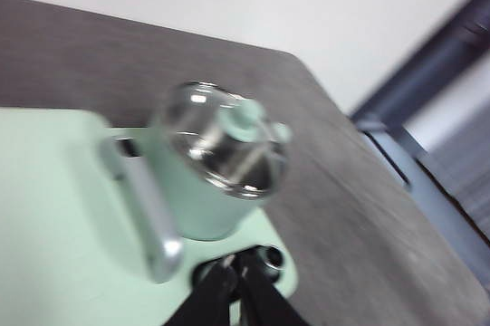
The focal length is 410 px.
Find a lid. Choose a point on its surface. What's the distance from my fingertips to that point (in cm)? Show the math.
Where the fingertips would meet: pixel (237, 271), depth ≈ 12.3 cm
Lid: pixel (220, 130), depth ≈ 42.0 cm
Ahead = object depth - fingertip depth = 42.0 - 12.3 = 29.7 cm
Right of the fingertips ≈ -1.5 cm
Down from the fingertips ≈ -7.2 cm
Distance = sqrt(ahead^2 + right^2 + down^2) = sqrt(29.7^2 + (-1.5)^2 + (-7.2)^2) = 30.6 cm
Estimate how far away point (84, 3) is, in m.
0.70
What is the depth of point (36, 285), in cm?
29.3
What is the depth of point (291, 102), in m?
0.94
